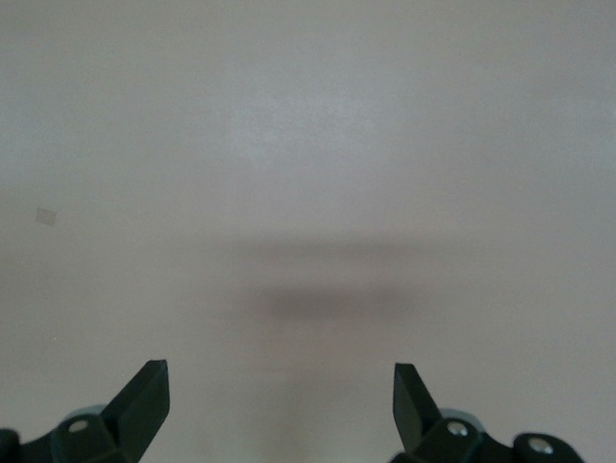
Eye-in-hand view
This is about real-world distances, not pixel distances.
### Quick check: how far is the spot at pixel (323, 214) from the spot at pixel (214, 62)? Tell me briefly.
Estimated: 26.3 cm.

### Report the depth value at the spot at pixel (214, 62). Tell me briefly.
About 53.5 cm from the camera.

### Find the depth of the spot at pixel (308, 87). Tell me briefly.
Looks like 53.8 cm.

### How far is the spot at pixel (139, 252) from where the picture was taken? Answer in a sentence.
The spot at pixel (139, 252) sits about 58.0 cm away.

### distance camera the spot at pixel (260, 226)
Tell me briefly.
56.9 cm or so.

